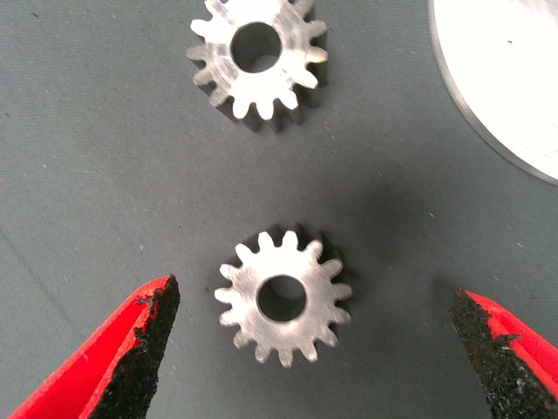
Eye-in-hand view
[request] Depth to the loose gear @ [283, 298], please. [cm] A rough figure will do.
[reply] 13 cm
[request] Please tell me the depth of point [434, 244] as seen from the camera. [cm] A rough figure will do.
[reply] 12 cm
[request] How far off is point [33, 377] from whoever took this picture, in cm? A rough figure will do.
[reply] 14 cm
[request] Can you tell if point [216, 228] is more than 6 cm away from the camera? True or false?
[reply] True
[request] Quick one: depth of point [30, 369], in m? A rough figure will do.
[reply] 0.14 m
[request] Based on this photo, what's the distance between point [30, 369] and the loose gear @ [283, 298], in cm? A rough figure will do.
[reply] 11 cm
